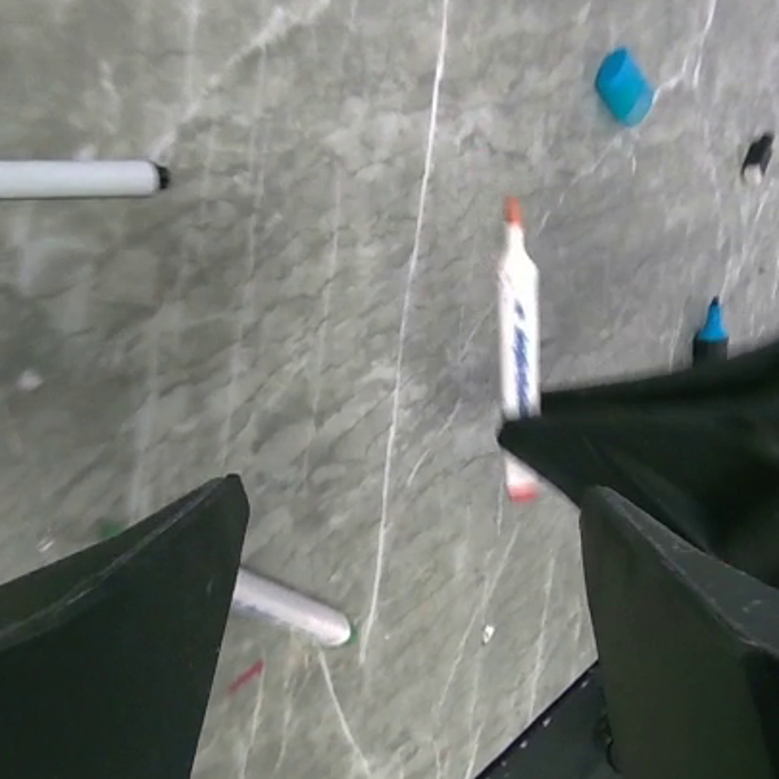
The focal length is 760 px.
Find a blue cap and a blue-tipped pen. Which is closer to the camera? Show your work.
Blue cap: pixel (626, 85), depth: about 38.1 cm
Blue-tipped pen: pixel (710, 329), depth: about 48.6 cm
Compare the depths: 38.1 < 48.6
Closer to the camera: blue cap
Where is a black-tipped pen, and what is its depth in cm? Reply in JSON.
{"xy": [4, 177], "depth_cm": 19.4}
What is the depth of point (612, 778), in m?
0.48
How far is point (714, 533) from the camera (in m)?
0.22
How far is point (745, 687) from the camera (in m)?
0.07
